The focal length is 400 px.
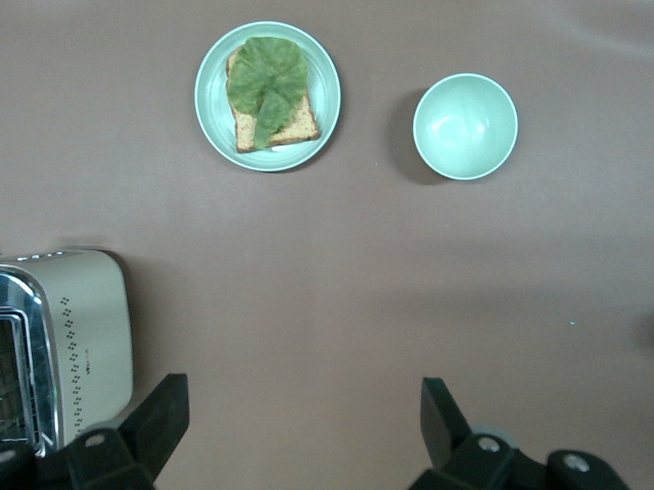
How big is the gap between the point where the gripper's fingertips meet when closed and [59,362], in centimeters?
39.6

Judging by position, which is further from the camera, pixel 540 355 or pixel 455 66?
pixel 540 355

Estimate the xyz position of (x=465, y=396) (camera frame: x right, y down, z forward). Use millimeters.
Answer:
(207, 226, 603)

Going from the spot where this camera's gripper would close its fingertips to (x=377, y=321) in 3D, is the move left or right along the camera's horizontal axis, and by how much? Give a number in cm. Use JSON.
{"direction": "right", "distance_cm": 8.1}

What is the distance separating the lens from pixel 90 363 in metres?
0.48

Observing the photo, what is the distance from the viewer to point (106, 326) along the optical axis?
0.52 meters

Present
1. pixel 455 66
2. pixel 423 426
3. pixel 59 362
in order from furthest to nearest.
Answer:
1. pixel 455 66
2. pixel 59 362
3. pixel 423 426

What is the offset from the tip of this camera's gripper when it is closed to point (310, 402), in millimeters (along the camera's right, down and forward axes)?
(-21, 173, 442)

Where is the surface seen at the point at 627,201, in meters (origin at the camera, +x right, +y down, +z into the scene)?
(0.432, -0.069, 0.570)

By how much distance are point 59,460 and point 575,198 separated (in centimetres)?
64.6

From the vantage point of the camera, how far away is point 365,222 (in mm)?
576

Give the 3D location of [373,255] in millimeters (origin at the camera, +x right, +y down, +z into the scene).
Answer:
(63, 9, 581)

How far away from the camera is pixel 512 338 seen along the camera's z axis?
593mm

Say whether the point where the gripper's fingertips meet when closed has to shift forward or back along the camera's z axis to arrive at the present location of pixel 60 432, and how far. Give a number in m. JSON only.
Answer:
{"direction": "forward", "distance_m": 0.273}

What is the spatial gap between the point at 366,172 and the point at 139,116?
0.33 m

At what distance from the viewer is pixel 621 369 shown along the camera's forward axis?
596 mm

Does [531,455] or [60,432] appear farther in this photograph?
[531,455]

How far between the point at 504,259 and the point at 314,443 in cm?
40.3

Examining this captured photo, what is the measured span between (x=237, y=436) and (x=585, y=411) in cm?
53.8

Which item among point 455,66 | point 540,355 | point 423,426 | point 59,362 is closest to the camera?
point 423,426

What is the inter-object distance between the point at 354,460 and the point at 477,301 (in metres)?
0.31

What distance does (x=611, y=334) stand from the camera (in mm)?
591

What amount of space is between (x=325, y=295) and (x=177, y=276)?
22.2cm

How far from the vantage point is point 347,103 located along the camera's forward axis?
558mm

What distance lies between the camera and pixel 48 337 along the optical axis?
0.42 meters

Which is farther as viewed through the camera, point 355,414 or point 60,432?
point 355,414

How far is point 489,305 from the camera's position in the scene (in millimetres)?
588
